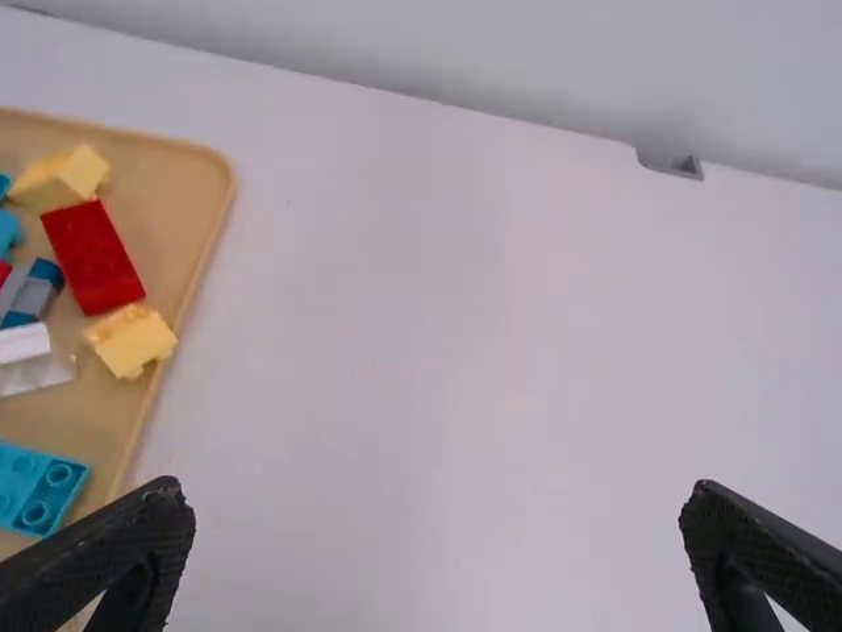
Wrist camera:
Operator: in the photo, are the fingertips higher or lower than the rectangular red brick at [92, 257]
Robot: lower
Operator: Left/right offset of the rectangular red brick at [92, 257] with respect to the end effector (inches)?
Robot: left: 7.3 in
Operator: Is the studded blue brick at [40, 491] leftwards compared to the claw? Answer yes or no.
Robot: yes
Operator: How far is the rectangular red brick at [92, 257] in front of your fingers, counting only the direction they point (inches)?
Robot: 7.7 in
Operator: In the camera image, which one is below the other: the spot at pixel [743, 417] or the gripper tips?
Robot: the gripper tips
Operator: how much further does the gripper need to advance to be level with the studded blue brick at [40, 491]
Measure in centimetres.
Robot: 9.3 cm
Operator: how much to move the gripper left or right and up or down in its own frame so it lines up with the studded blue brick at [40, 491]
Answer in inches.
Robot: left: 6.6 in / down: 3.5 in
